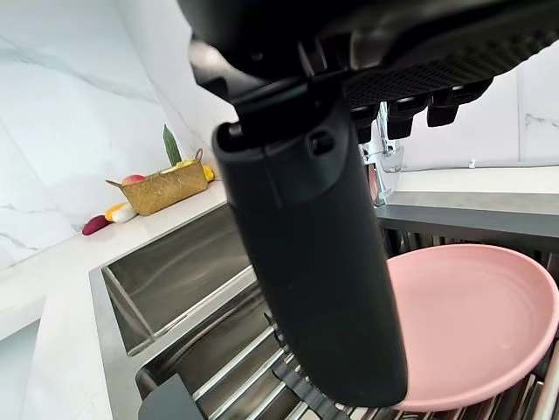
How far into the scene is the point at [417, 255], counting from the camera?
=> 0.331 metres.
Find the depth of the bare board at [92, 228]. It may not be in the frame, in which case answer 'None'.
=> None
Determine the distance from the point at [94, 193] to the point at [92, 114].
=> 0.305 metres.
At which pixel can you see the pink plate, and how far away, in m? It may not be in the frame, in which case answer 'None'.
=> [472, 323], 0.246 metres
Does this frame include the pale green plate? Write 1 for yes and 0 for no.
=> 0
